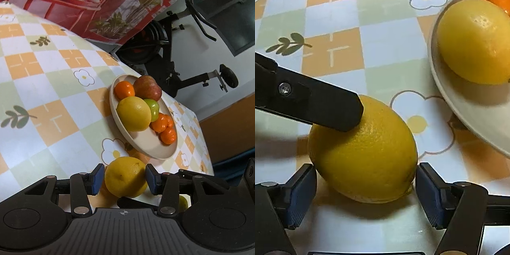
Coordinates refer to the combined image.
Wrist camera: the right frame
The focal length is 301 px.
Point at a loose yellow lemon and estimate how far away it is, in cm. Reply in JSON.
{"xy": [364, 153], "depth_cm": 12.7}
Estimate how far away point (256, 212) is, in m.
0.077
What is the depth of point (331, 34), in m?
0.278
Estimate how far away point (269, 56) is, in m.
0.278
